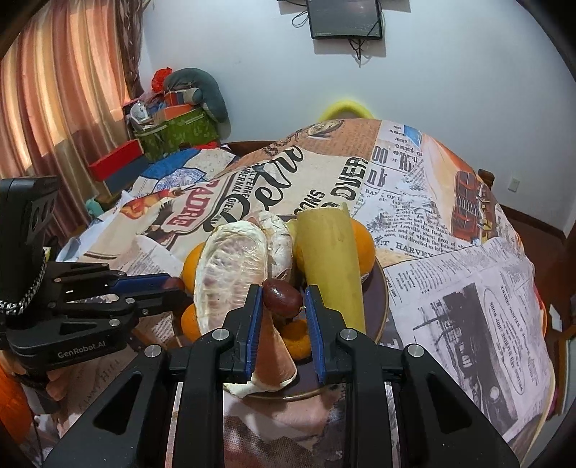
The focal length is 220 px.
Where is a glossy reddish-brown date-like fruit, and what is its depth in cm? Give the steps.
Position in the image: (282, 296)
Edge pixels: (282, 280), (282, 319)
Size in the image = 319 - 280 = 39 px
Real size ~ 2.2 cm
Distance = focal length * real size / size in the image = 220 * 2.2 / 39 = 12.4 cm
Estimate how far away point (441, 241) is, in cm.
22.9
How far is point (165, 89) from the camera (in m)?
1.297
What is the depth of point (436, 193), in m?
0.307
